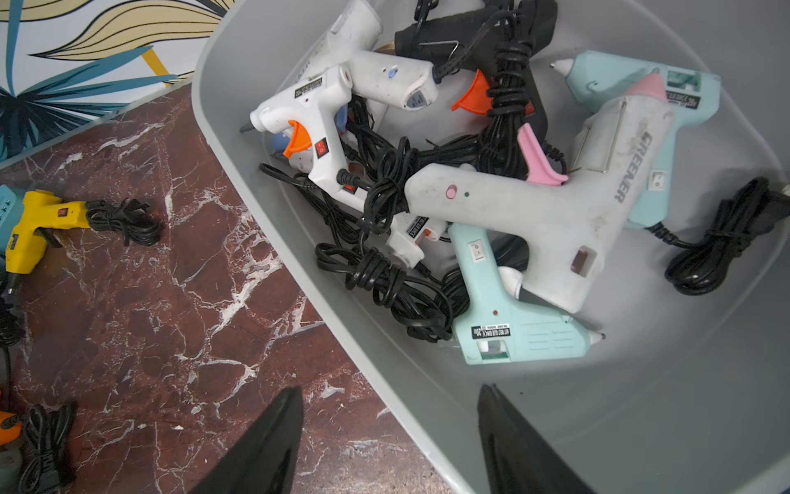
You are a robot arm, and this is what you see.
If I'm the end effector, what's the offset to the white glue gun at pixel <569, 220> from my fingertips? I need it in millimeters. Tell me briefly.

It's 118 millimetres right, 19 millimetres up and 108 millimetres forward.

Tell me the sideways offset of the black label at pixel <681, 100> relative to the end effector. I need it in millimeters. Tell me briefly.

About 213 millimetres right, I think.

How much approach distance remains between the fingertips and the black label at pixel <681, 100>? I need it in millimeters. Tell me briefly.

164 millimetres ahead.

